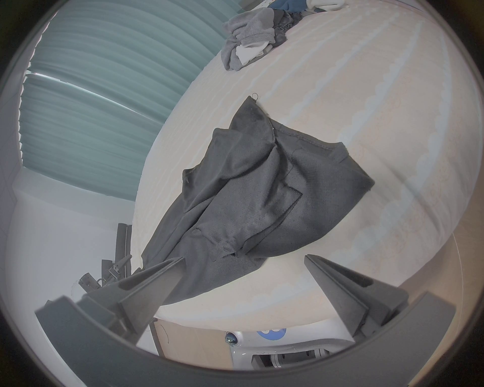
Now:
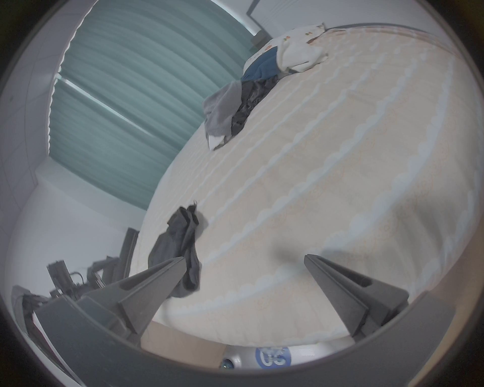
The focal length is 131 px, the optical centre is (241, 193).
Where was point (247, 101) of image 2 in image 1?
[279, 25]
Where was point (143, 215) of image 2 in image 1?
[131, 205]
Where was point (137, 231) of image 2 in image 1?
[128, 225]
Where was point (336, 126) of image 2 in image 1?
out of view
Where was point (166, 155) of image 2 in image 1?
[150, 130]
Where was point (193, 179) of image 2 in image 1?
[220, 100]
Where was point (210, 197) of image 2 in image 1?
[285, 80]
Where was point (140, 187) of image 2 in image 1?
[124, 175]
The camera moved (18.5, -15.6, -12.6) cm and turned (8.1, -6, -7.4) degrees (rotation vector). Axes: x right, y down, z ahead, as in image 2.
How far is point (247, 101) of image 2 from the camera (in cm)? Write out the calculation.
Match in image 1: (279, 25)
Lens distortion: too large to triangulate
Depth by eye ≈ 38.4 cm
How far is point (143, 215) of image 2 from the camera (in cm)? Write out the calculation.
Match in image 1: (131, 205)
Lens distortion: too large to triangulate
Depth by eye ≈ 226.6 cm
